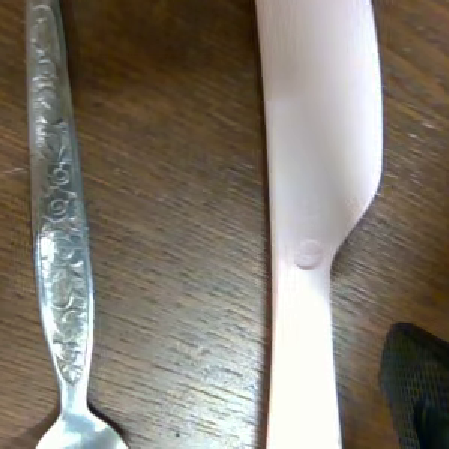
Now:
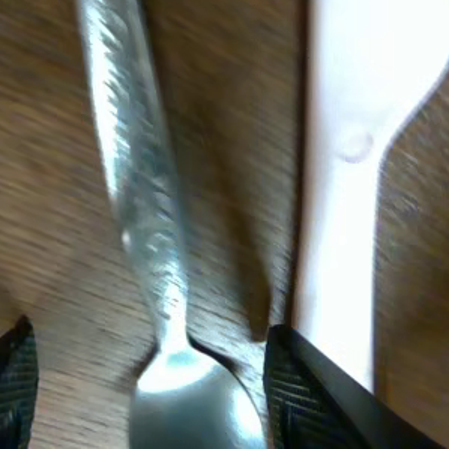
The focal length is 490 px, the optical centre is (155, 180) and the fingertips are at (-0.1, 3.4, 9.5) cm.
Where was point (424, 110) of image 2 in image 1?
[362, 225]
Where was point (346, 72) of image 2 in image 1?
[298, 202]
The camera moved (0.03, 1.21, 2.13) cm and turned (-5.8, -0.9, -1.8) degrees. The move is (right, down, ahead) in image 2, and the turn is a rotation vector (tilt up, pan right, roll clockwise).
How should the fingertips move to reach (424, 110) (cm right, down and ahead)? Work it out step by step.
In image 1: (362, 225)
Lens distortion: small
Corrected for the turn = (362, 225) rotated by (5.8, 0.9, 1.8) degrees = (369, 182)
Disparity in y = 182 - 110 = 72 px
Pixels from centre = 182 - 180 = 2 px
Depth = (focal length * move down - pixels from centre * move ahead) / disparity = (490 * 1.21 - 2 * 2.13) / 72 = (592.9 - 4.26) / 72 = 588.64 / 72 = 8.2 cm
Right of the camera = (x - centre x) * depth / focal length = (424 - 155) * 8.2 / 490 = 4.5 cm
Down from the camera = (y - centre y) * depth / focal length = (110 - 180) * 8.2 / 490 = -1.2 cm
From the fingertips = (right, down, depth) - fingertips = (4.5, -1.2, 8.2) - (-0.1, 3.4, 9.5) = (4.6, -4.6, -1.3) cm
If I closed now, would that point be between the fingertips? no
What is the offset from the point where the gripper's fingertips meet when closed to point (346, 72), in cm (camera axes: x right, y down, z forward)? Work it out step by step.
In image 1: (298, 202)
Lens distortion: small
Corrected for the turn = (298, 202) rotated by (5.8, 0.9, 1.8) degrees = (306, 157)
Disparity in y = 157 - 72 = 85 px
Pixels from centre = 157 - 180 = -23 px
Depth = (focal length * move down - pixels from centre * move ahead) / disparity = (490 * 1.21 - (-23) * 2.13) / 85 = (592.9 - (-48.99)) / 85 = 641.89 / 85 = 7.6 cm
Right of the camera = (x - centre x) * depth / focal length = (346 - 155) * 7.6 / 490 = 3.0 cm
Down from the camera = (y - centre y) * depth / focal length = (72 - 180) * 7.6 / 490 = -1.7 cm
From the fingertips = (right, down, depth) - fingertips = (3.0, -1.7, 7.6) - (-0.1, 3.4, 9.5) = (3.1, -5.1, -1.9) cm
If I closed now, would that point be between the fingertips? no
